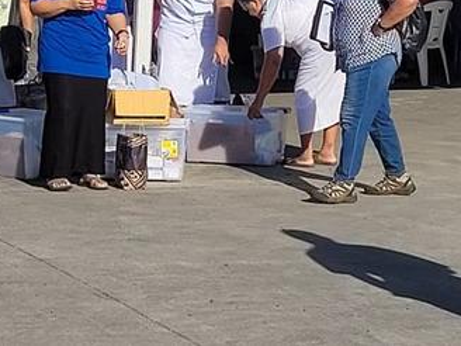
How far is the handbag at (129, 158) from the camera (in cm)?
1018.8
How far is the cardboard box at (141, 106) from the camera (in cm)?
1044.5
